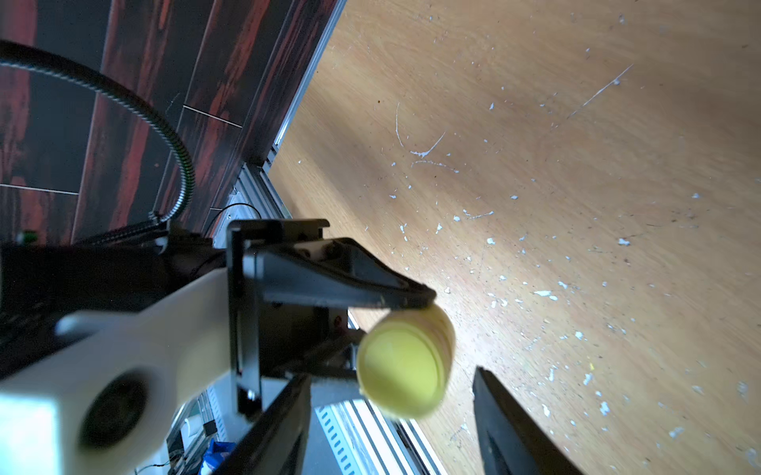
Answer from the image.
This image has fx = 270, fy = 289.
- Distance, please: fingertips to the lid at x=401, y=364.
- Around 10 millimeters.
